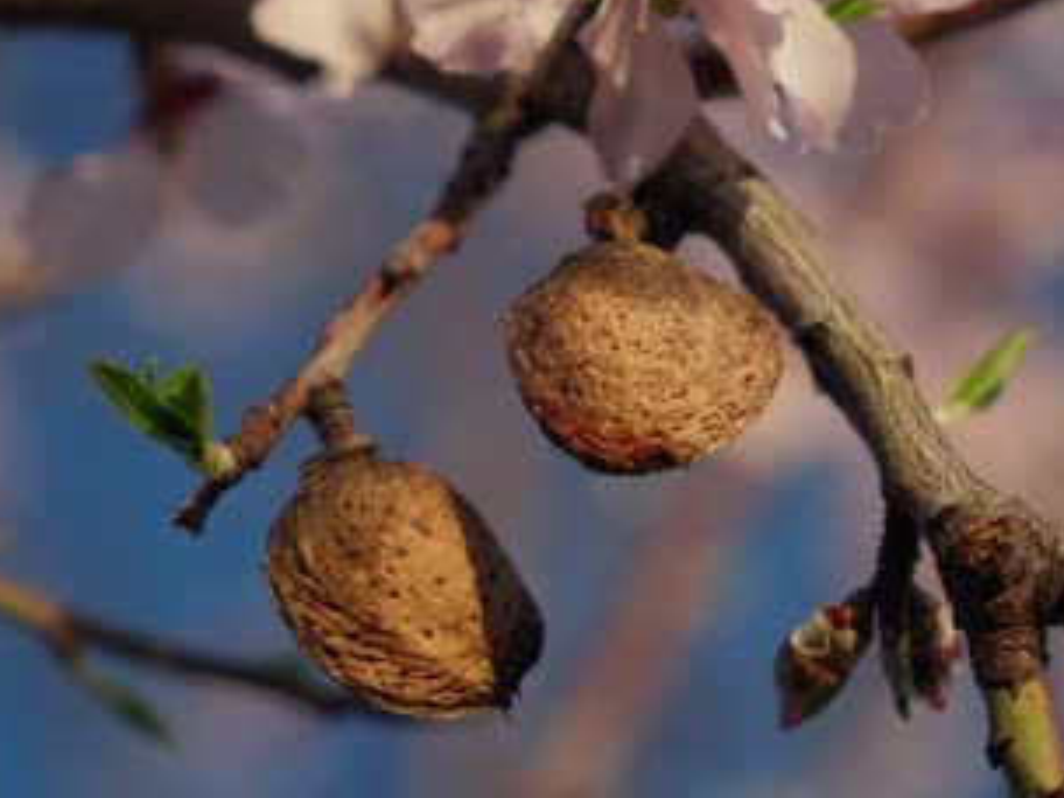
What's the distance to the blurred pink flower at (173, 169) from the camera position?
1. 26.4 in
2. 17.7 in
3. 59.2 in
4. 39.6 in
=> 2
Distance from the blurred pink flower at (173, 169) to the bud on twig at (820, 659)?
1. 7.1 in
2. 14.9 in
3. 3.4 in
4. 1.6 in
=> 1
Measure how far the thin twig at (390, 274) and the fuzzy almond husk at (400, 589) are from each other.
1. 1.6 in
2. 4.0 in
3. 2.5 in
4. 6.2 in
=> 1
